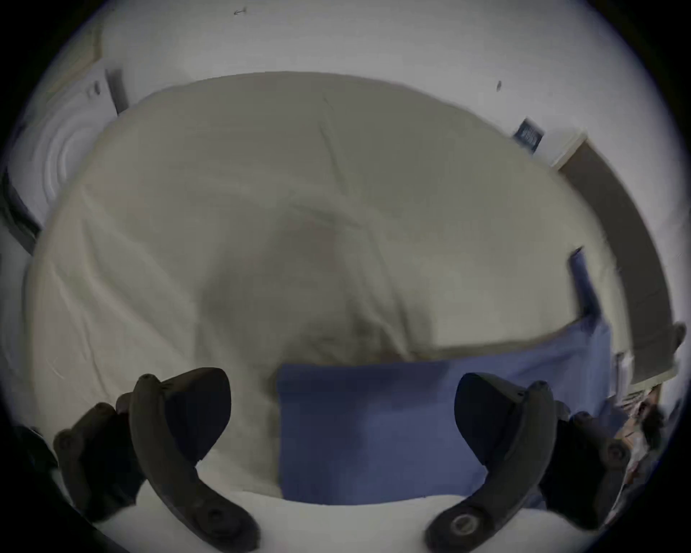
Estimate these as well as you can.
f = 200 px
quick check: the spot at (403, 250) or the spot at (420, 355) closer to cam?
the spot at (420, 355)
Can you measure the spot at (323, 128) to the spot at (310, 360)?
About 25.4 cm.
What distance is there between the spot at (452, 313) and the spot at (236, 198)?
Around 19.0 cm.
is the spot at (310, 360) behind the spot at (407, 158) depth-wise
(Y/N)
N
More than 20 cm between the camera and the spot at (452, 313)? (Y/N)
N
